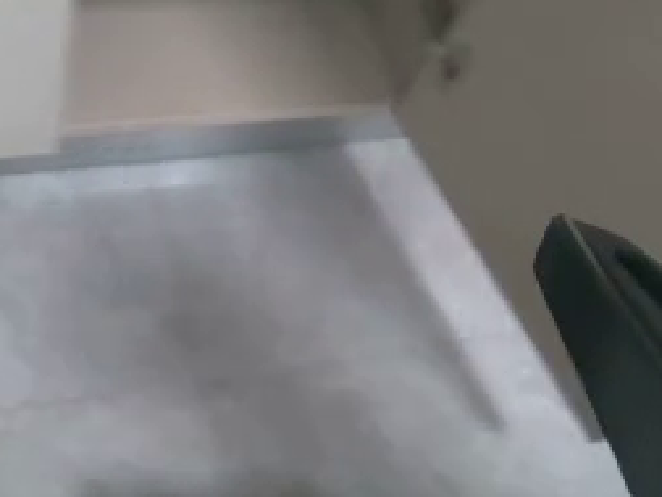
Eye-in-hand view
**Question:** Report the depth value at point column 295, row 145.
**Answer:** 1.042 metres or so.

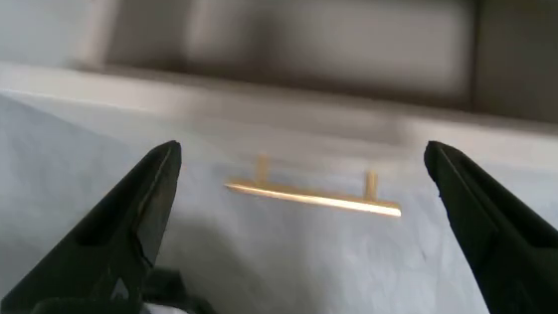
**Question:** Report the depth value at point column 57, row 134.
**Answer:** 0.766 metres or so.

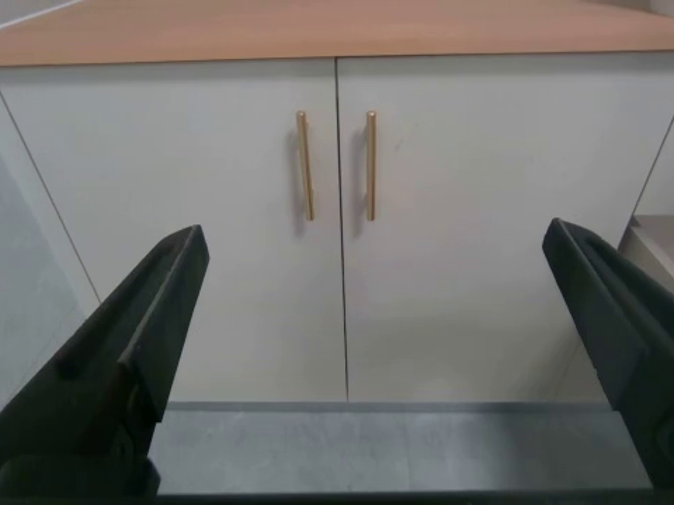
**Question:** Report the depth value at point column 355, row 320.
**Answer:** 0.758 metres or so.

